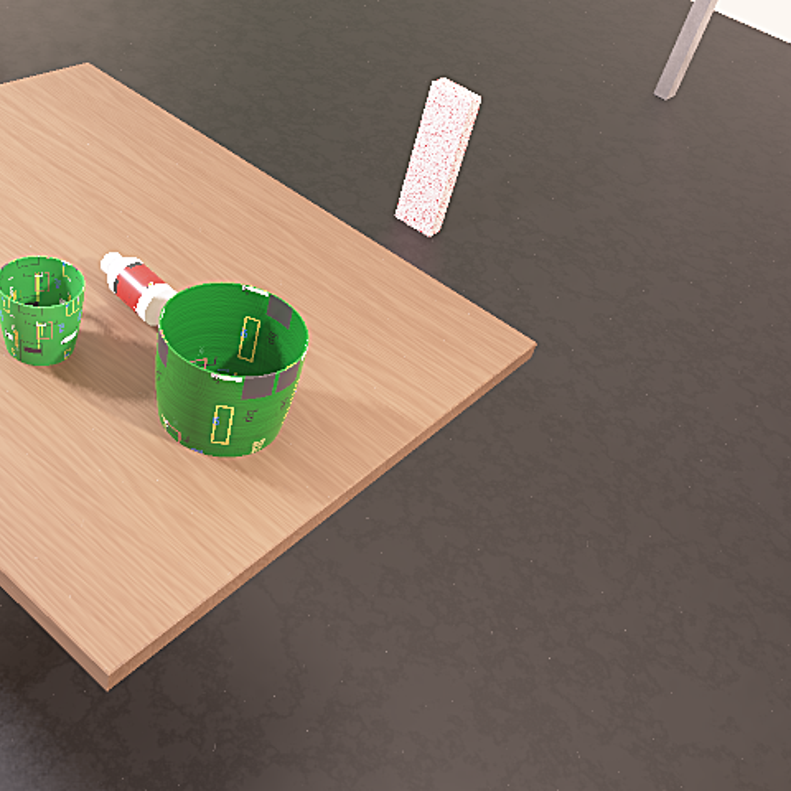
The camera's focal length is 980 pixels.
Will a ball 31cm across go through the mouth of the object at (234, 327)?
No

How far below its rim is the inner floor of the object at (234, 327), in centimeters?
12

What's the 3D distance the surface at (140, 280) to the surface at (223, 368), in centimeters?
15

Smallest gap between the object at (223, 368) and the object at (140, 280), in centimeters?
9

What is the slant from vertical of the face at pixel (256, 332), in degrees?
3

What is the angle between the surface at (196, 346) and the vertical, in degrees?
6

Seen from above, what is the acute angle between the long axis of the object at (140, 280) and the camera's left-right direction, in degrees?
43

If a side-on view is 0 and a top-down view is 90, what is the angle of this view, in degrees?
40

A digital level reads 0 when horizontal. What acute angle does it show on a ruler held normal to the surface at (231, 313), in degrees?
2

